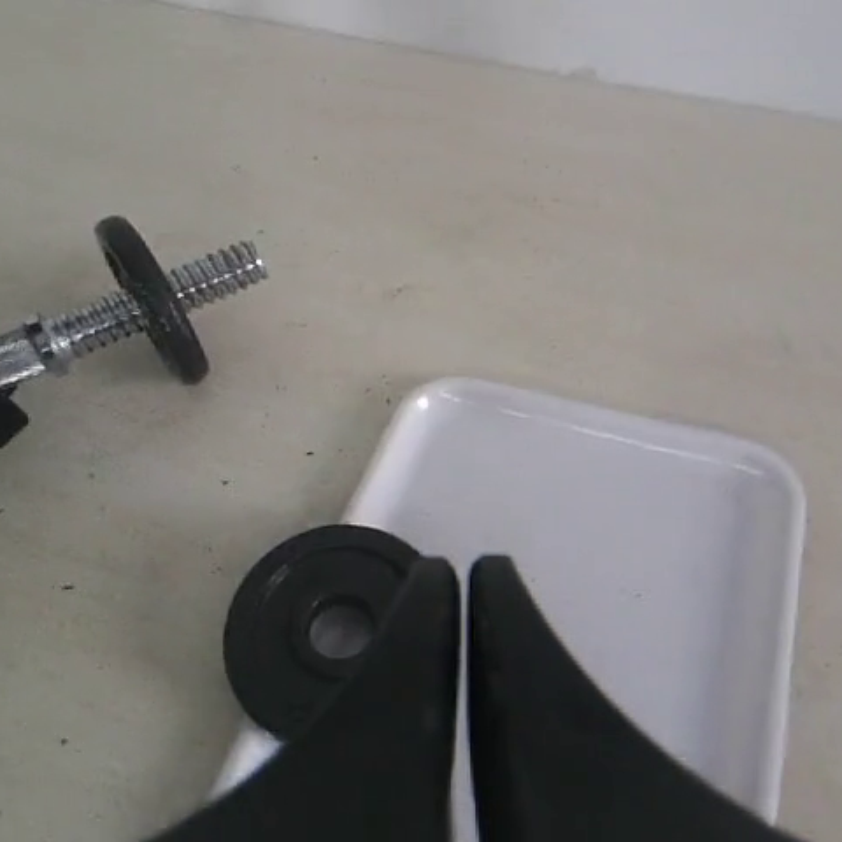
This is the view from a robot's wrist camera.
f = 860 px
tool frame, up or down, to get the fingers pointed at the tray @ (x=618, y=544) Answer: Move the gripper down.
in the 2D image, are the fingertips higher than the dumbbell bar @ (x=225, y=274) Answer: No.
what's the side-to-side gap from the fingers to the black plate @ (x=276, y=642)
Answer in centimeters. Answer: Around 7.5 centimeters to the left.
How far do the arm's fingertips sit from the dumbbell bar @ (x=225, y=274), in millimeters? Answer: The dumbbell bar @ (x=225, y=274) is 343 millimeters away.
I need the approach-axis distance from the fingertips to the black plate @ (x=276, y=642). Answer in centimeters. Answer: Around 18.6 centimeters forward.
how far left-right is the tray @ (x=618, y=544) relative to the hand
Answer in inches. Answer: Maybe 2.8 inches to the right.
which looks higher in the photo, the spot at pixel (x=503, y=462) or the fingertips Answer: In the photo, the spot at pixel (x=503, y=462) appears higher than the fingertips.
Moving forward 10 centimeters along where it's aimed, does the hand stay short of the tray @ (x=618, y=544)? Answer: Yes
